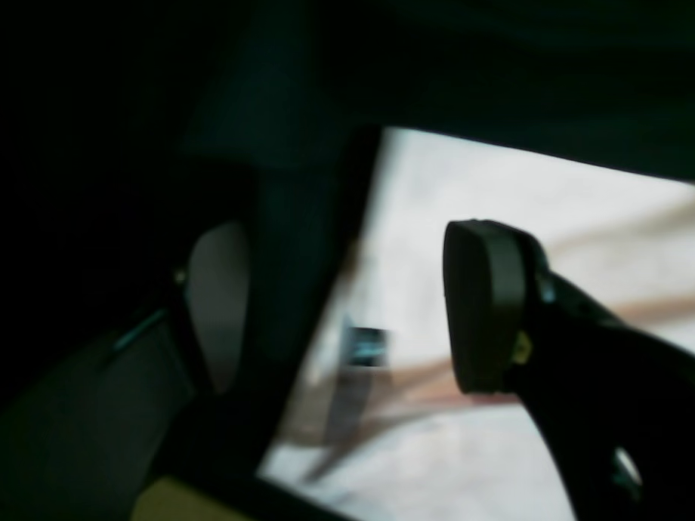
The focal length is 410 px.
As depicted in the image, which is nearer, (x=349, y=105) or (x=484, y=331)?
(x=484, y=331)

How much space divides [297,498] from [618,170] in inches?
8.57

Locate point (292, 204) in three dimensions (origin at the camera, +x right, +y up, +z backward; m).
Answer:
(-0.028, 0.029, -0.215)

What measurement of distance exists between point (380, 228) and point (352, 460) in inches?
4.52

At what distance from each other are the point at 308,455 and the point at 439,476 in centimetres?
6.5

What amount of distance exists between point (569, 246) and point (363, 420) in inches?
4.92

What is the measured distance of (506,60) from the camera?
7.37 inches

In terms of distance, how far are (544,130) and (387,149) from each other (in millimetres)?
71

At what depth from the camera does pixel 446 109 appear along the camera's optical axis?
7.62 inches

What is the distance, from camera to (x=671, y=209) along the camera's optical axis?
0.17 m

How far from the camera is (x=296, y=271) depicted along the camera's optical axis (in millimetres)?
214

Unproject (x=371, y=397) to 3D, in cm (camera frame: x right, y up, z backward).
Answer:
(1.2, -6.7, -19.9)

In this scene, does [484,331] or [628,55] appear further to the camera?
[628,55]

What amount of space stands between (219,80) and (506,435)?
0.22 meters

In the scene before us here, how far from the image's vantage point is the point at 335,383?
0.671 feet

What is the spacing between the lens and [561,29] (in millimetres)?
181

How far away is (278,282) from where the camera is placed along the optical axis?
0.712ft

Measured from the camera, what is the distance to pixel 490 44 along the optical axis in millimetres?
189

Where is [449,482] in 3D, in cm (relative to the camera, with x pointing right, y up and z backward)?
(4.7, -10.3, -18.7)

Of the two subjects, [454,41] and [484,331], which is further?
[454,41]

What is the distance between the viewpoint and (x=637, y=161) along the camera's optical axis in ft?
0.57
